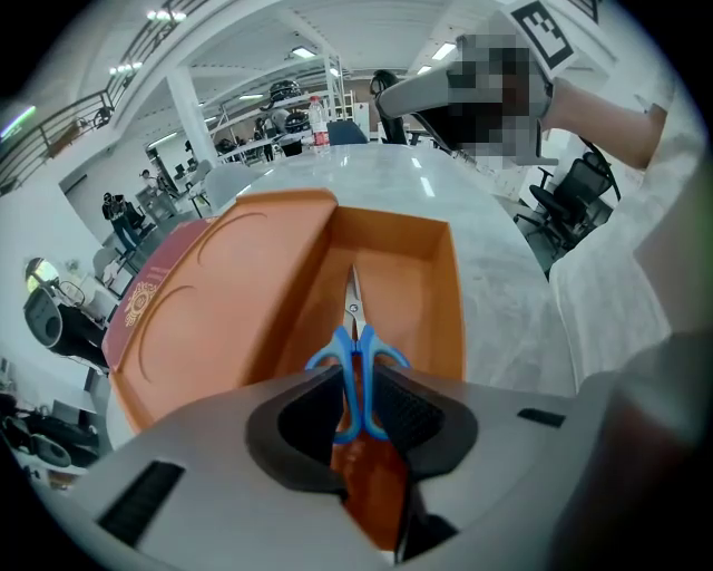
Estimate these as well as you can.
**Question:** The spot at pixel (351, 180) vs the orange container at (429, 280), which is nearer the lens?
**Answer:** orange container at (429, 280)

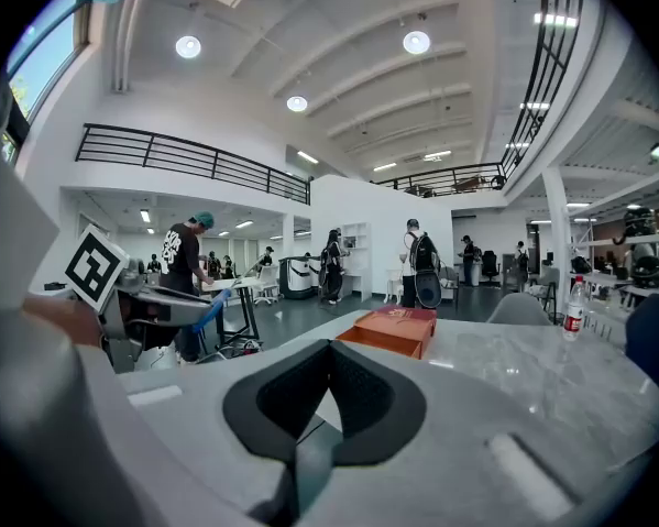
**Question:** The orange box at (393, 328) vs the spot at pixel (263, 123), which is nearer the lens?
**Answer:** orange box at (393, 328)

